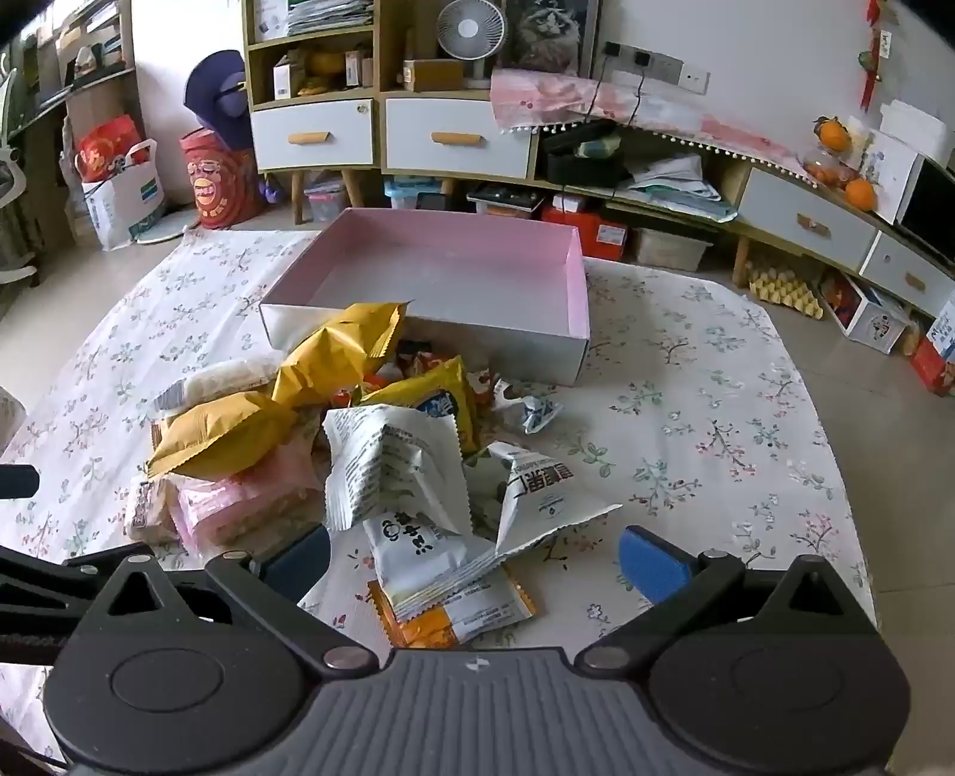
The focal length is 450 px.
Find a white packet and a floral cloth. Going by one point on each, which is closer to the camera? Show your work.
White packet: at (396, 459), depth ≈ 19.7 cm
Floral cloth: at (687, 418), depth ≈ 31.6 cm
Compare the depths: 19.7 < 31.6
Closer: white packet
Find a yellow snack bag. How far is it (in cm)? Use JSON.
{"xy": [220, 437], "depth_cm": 18.4}
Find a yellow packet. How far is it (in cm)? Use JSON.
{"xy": [350, 346], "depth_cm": 24.5}
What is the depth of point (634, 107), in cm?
79.5
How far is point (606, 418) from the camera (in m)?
0.310
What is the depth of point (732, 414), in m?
0.322
